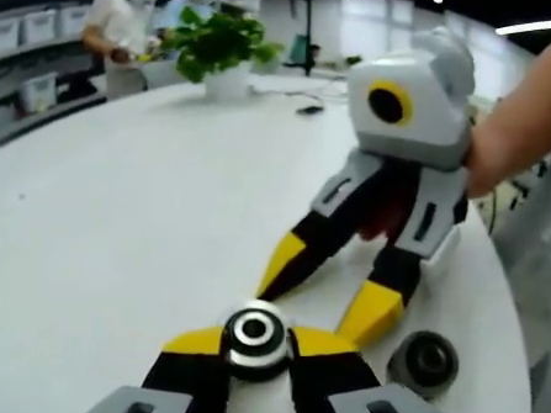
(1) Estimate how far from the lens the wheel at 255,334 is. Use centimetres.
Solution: around 12.4 cm
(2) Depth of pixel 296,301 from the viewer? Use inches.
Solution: around 6.5 in
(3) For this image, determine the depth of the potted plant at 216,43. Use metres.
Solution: around 0.618 m
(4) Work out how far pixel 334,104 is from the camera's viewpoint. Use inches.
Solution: around 30.9 in
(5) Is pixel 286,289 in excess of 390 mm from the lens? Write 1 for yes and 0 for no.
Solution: 0
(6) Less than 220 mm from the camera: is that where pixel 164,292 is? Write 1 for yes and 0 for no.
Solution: 1
